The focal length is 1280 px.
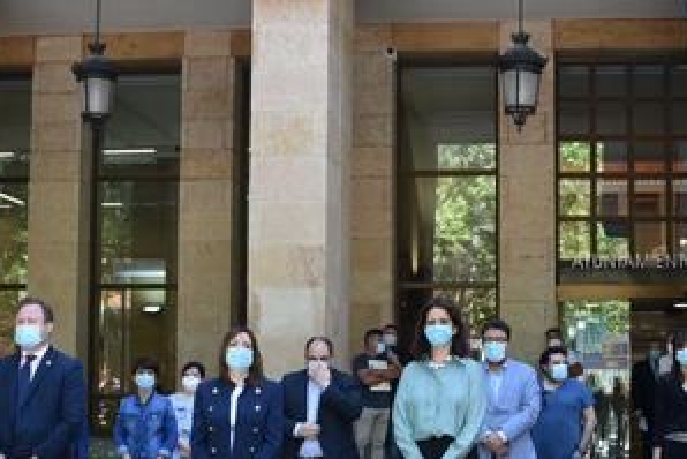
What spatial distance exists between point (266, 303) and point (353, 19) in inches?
185

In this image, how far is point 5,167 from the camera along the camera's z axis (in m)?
18.8

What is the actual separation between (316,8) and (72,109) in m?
6.25

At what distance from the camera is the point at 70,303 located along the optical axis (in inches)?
690

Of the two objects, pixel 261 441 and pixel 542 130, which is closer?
pixel 261 441

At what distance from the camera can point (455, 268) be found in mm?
17548

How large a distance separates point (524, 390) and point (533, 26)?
29.6ft

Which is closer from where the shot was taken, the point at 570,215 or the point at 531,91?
the point at 531,91

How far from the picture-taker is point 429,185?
1776 centimetres

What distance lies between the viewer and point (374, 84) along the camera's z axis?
678 inches

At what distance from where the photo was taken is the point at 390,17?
647 inches

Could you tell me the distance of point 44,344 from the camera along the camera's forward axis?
776 centimetres

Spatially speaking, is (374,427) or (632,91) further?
(632,91)

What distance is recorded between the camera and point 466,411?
7.12 metres

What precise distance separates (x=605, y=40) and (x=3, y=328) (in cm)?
921

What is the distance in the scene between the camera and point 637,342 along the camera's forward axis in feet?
57.0

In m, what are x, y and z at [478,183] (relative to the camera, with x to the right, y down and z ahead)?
(1.87, -0.63, 17.72)

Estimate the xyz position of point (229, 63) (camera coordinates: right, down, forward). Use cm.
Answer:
(-153, -224, 1758)

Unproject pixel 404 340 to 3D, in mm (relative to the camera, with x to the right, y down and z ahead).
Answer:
(829, 1497, 17275)

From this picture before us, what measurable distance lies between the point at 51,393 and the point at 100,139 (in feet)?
36.9

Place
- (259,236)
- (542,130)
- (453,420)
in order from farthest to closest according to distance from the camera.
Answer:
1. (542,130)
2. (259,236)
3. (453,420)

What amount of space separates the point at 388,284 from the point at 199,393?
939 centimetres

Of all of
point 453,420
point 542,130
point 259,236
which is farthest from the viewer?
point 542,130
